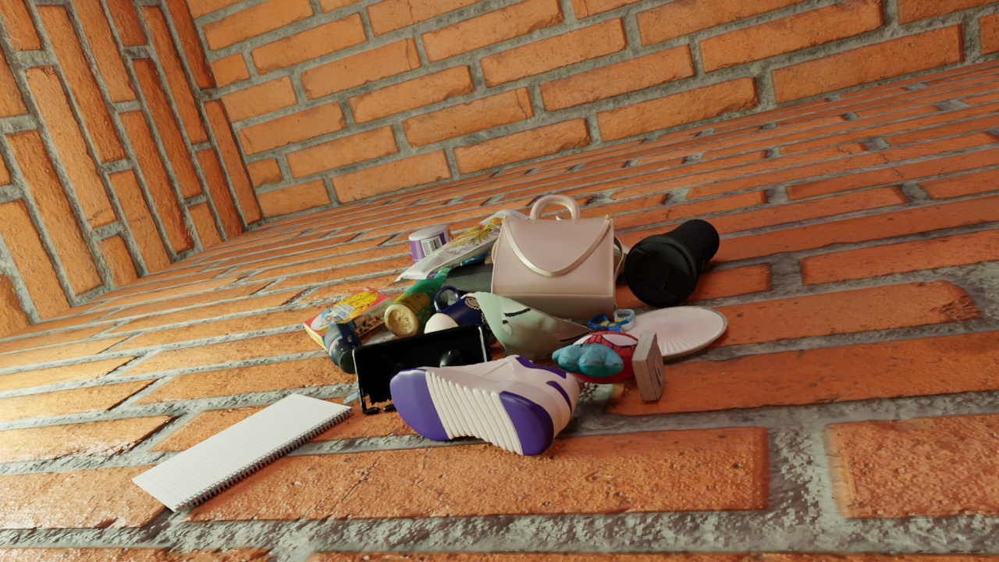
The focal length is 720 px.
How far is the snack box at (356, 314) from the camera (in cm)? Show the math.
Edges: (312, 339), (390, 298)
True size ≈ 16.3 cm
Apparent size = √((390 − 312)² + (339 − 298)²) = 88 px
Distance = focal length × true size / apparent size = 720 × 16.3 / 88 = 133.4 cm
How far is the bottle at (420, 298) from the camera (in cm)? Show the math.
Edges: (387, 328), (450, 268)
True size ≈ 15.7 cm
Apparent size = √((450 − 387)² + (328 − 268)²) = 87 px
Distance = focal length × true size / apparent size = 720 × 15.7 / 87 = 129.9 cm
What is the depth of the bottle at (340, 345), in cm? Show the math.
Edges: (330, 326), (354, 372)
True size ≈ 8.5 cm
Apparent size = √((354 − 330)² + (372 − 326)²) = 52 px
Distance = focal length × true size / apparent size = 720 × 8.5 / 52 = 117.7 cm
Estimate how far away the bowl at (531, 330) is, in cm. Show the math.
Edges: (472, 294), (584, 335)
True size ≈ 15.9 cm
Apparent size = √((584 − 472)² + (335 − 294)²) = 119 px
Distance = focal length × true size / apparent size = 720 × 15.9 / 119 = 96.2 cm
